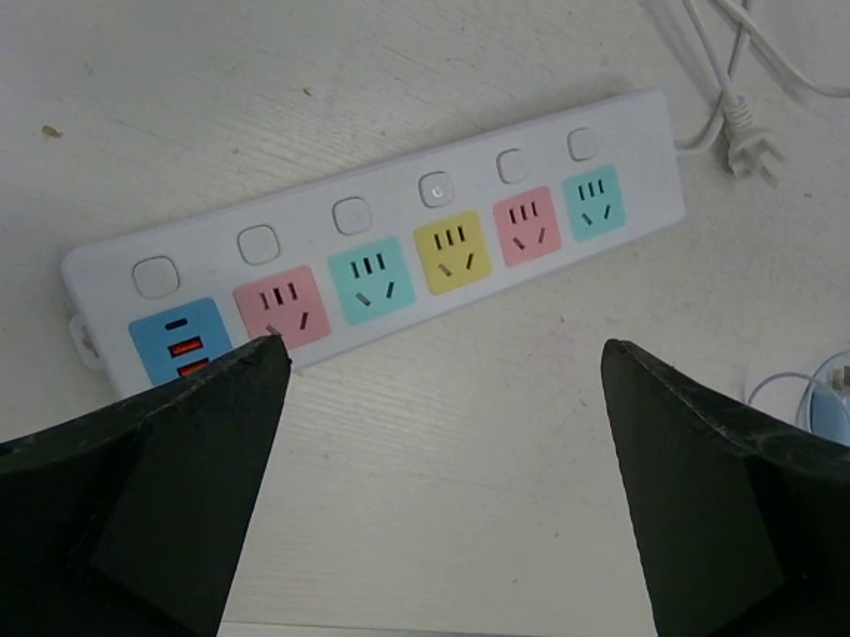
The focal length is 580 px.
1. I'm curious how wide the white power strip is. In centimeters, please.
7.6 cm.
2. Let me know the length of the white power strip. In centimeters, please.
29.6 cm.
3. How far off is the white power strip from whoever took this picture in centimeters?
25.9 cm.
